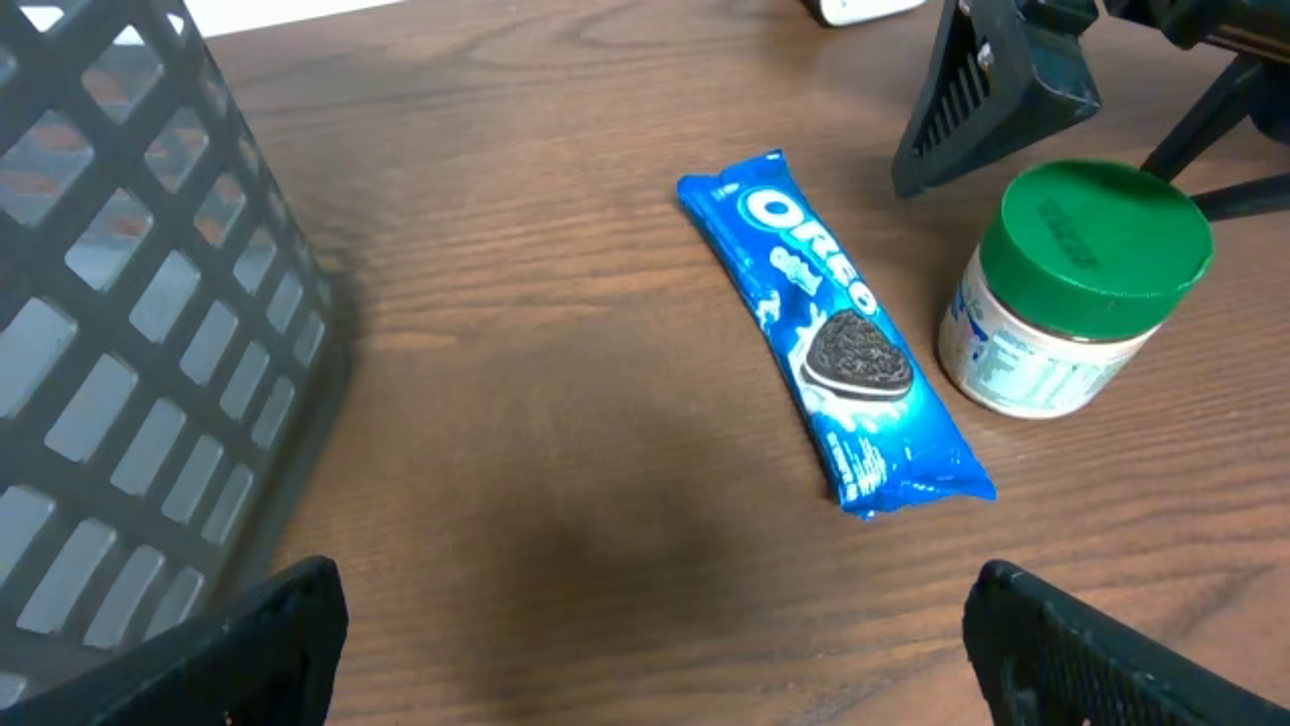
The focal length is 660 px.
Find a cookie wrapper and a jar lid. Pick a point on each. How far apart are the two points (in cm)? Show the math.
Cookie wrapper: pixel (831, 333), depth ≈ 26.9 cm
Jar lid: pixel (1107, 232), depth ≈ 21.8 cm
Offset in the image plane ≈ 8.5 cm
Depth offset = 26.9 - 21.8 = 5.1 cm
Distance = √(offset in the image plane² + depth offset²) = √(8.5² + 5.1²) = 9.9 cm
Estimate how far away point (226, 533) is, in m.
0.222
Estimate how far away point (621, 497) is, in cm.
26.7
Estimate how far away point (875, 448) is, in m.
0.243
